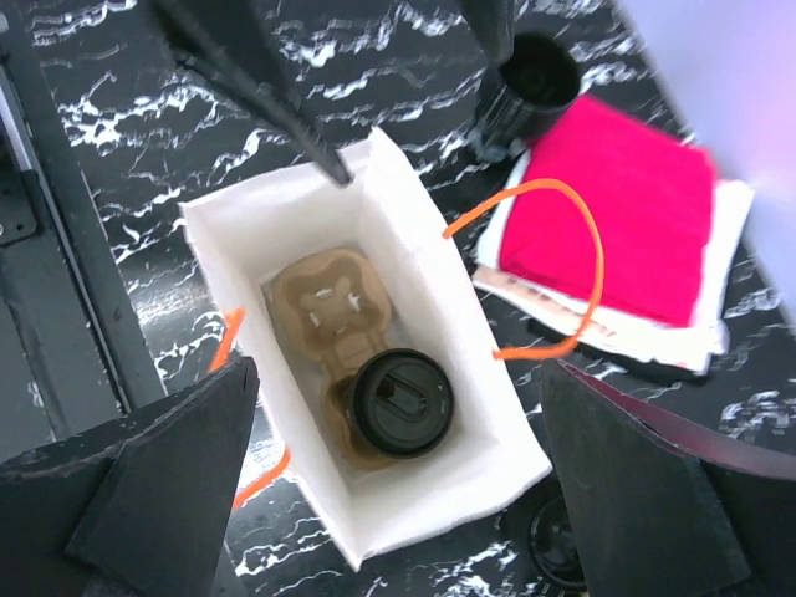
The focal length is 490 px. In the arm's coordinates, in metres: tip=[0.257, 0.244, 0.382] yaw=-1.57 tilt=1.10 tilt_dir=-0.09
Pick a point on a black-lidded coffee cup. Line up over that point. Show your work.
Black-lidded coffee cup: pixel (399, 397)
Going straight down, the gripper lands at: (349, 395)
Error right in the image ~ 0.039 m
Error up in the image ~ -0.002 m
Image right, in the arm's axes = (cos(yaw), sin(yaw)) = (cos(-1.57), sin(-1.57)) = (0.001, -1.000)
Image up, in the arm's axes = (-sin(yaw), cos(yaw)) = (1.000, 0.001)
Move = error right * image right + error up * image up = 0.039 * (0.001, -1.000) + (-0.002) * (1.000, 0.001) = (-0.002, -0.039) m
Goal = tip + move = (0.257, 0.244) + (-0.002, -0.039) = (0.255, 0.205) m
Length of the move = sqrt((-0.002)**2 + (-0.039)**2) = 0.039 m
Lined up to begin with (within 0.02 m)? 0.039 >= 0.02, so no
